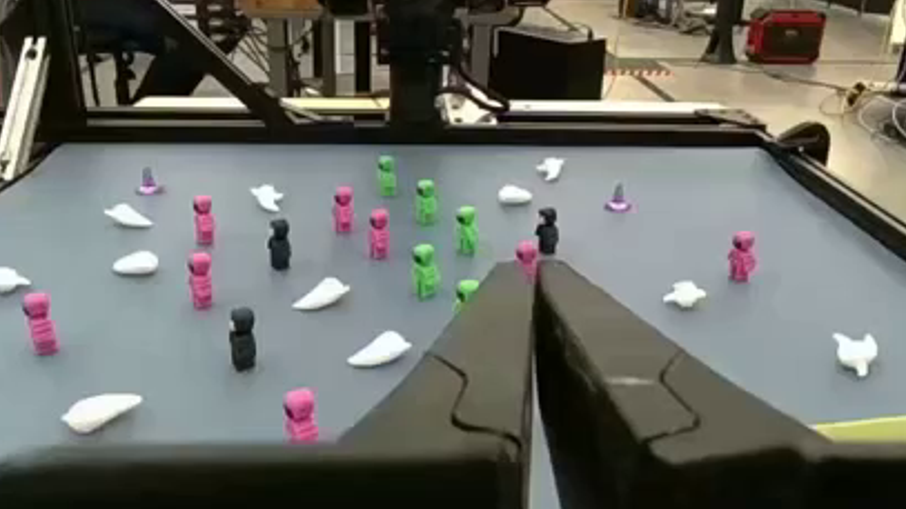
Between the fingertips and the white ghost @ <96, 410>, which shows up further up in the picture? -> the fingertips
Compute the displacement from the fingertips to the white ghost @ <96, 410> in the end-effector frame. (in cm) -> 18.1 to the left, 16.3 down and 18.5 forward
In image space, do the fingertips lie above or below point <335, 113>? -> below
